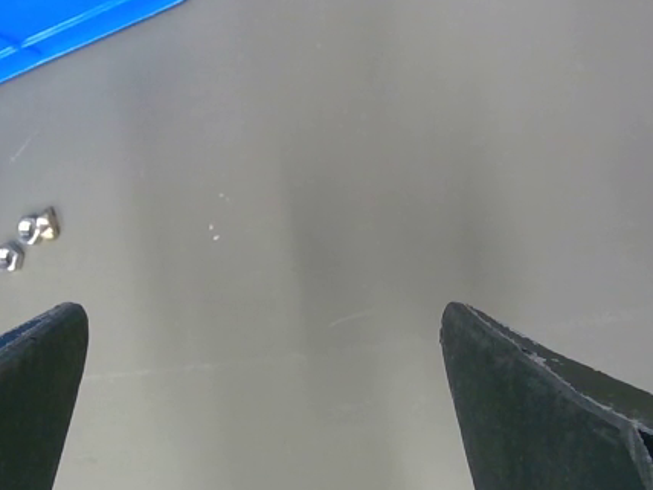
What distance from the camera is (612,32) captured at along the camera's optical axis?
0.22 m

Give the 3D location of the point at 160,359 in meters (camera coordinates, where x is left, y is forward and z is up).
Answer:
(0.076, 0.270, -0.052)

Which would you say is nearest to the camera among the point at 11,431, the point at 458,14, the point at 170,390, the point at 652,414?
the point at 652,414

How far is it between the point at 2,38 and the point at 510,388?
24.5 cm

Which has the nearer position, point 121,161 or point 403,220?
point 403,220

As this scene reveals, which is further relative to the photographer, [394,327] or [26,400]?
[394,327]

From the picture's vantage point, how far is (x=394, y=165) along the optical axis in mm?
244

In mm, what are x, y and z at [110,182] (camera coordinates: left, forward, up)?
(103, 277, 30)

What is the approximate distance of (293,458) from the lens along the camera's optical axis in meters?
0.25

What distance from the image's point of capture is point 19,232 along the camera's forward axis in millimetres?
289

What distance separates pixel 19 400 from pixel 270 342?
153mm

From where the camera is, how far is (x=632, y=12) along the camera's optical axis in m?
0.22

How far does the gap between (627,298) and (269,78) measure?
0.540ft

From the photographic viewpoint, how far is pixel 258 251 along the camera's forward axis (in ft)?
0.85

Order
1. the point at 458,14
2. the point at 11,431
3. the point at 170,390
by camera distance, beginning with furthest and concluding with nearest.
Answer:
the point at 170,390, the point at 458,14, the point at 11,431

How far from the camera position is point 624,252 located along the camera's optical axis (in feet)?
0.73

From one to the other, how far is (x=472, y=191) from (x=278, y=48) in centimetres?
10.2

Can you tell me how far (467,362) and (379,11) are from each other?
16.6 cm

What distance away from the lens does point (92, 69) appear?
0.917ft

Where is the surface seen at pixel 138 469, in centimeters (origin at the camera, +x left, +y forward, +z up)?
(8.8, 27.3, -10.4)

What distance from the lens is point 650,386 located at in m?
0.22

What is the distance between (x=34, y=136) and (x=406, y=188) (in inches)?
7.36

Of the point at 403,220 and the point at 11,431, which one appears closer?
the point at 11,431
